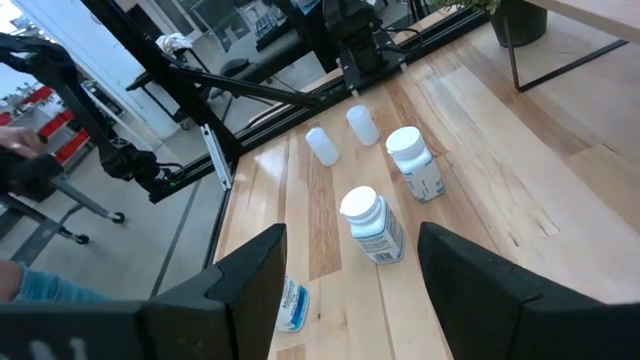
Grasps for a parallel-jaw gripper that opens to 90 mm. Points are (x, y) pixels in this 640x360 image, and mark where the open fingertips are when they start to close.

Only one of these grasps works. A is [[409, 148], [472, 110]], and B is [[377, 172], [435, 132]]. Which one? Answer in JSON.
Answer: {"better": "B", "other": "finger_hits_object"}

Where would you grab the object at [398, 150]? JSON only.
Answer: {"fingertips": [[388, 169], [437, 146]]}

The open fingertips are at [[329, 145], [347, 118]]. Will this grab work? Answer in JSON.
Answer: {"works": false, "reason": "finger_hits_object"}

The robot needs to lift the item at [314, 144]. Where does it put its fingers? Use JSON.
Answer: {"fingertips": [[310, 158], [334, 134]]}

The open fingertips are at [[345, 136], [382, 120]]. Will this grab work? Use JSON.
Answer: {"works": true}

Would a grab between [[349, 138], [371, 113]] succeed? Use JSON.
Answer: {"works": true}

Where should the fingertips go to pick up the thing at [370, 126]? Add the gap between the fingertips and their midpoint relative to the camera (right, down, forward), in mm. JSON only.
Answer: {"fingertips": [[349, 134], [378, 117]], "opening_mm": 54, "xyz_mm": [66, -92, 524]}

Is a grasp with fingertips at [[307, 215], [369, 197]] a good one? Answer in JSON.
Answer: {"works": false, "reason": "slips"}

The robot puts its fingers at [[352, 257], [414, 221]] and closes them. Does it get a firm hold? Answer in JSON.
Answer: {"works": false, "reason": "slips"}

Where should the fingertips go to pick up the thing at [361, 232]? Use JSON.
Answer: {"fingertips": [[344, 225], [398, 216]]}

